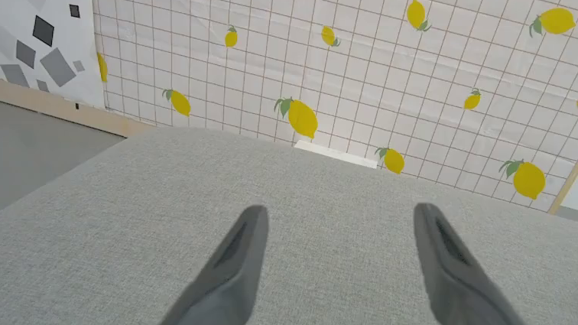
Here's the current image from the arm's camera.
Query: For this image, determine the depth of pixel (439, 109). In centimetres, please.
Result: Approximately 89.6 centimetres.
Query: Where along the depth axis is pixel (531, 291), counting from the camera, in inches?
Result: Roughly 11.3 inches.
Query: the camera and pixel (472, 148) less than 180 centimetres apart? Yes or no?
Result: yes
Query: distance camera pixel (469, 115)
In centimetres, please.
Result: It's 88.1 centimetres away.
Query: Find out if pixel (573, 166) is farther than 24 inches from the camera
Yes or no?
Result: yes
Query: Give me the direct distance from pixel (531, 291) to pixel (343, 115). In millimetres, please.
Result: I get 731 millimetres.
